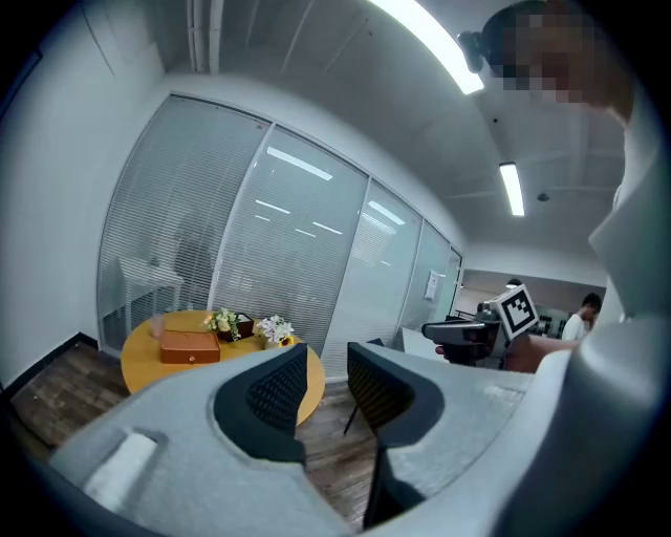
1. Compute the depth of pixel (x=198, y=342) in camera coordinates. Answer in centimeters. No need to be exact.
53 cm
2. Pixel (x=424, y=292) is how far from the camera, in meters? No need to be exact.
2.39 m
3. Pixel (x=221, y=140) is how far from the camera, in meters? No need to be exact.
0.93 m
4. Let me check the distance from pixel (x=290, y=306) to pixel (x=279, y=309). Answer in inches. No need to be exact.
4 in
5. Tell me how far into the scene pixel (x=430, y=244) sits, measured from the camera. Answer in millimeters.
2387 mm
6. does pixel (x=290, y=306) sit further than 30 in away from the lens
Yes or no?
Yes
